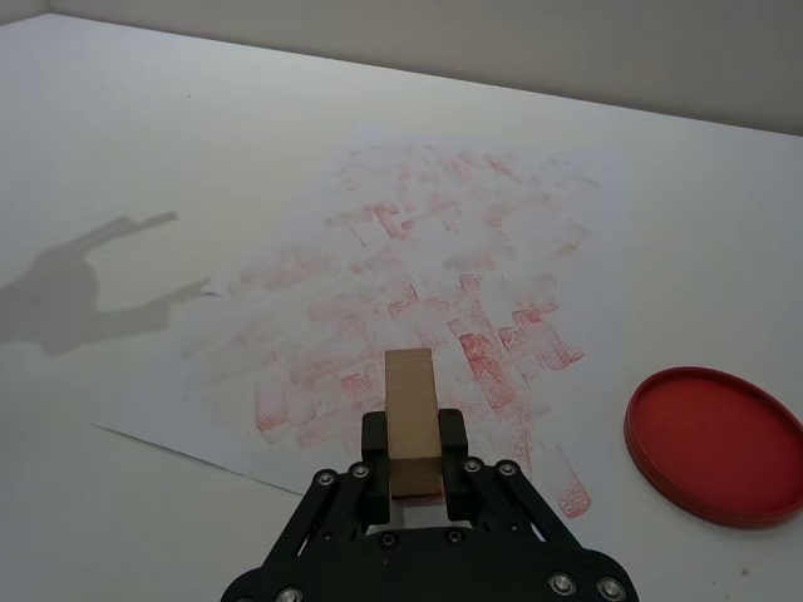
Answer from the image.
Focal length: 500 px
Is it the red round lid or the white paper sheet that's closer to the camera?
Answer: the red round lid
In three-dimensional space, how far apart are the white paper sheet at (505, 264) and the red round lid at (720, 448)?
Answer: approx. 5.2 inches
